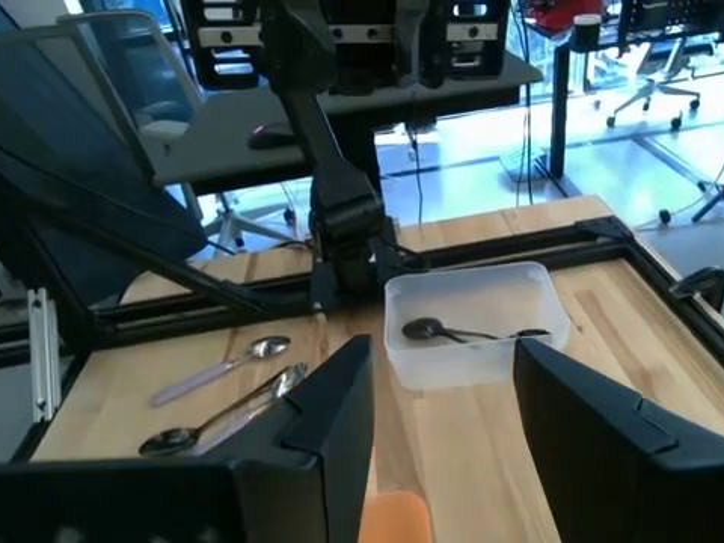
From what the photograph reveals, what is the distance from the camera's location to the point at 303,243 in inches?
31.59

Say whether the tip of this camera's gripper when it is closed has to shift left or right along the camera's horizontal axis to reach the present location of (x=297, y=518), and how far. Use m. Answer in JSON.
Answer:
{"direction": "left", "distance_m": 0.028}

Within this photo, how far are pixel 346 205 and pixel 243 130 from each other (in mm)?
675

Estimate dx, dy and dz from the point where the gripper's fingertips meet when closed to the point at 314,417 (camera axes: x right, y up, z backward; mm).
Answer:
(-28, -2, 39)

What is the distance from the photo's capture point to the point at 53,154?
1.676 meters

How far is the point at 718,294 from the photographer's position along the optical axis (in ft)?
1.751

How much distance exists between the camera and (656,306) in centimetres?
55.1

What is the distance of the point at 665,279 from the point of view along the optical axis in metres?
0.566

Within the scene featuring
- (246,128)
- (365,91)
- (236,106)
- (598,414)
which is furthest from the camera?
(236,106)

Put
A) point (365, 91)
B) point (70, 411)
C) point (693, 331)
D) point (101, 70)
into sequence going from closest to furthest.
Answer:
point (365, 91), point (693, 331), point (70, 411), point (101, 70)

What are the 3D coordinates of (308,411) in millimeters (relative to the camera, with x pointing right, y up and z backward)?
(-7, -20, -70)

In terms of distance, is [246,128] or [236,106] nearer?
[246,128]

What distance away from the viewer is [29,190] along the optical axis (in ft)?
1.822

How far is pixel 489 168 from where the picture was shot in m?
2.820

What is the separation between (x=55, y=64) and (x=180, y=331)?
1.512m

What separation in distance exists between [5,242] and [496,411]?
564 mm

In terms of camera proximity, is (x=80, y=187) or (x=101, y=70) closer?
(x=80, y=187)

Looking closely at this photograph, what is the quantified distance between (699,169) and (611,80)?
1.108m

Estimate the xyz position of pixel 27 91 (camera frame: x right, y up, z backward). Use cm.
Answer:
(-105.1, 57.1, -164.3)

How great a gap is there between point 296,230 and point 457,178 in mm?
977

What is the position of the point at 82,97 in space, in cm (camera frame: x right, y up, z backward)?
(-96.8, 60.7, -179.1)

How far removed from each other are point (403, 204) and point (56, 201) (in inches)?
85.13

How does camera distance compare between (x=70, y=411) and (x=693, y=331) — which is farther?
(x=70, y=411)

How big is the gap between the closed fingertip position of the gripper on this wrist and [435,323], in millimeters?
478

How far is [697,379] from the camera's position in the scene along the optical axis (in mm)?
458

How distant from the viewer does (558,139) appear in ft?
8.331

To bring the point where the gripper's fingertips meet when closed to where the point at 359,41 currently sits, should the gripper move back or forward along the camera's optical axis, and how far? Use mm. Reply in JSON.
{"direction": "forward", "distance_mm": 175}
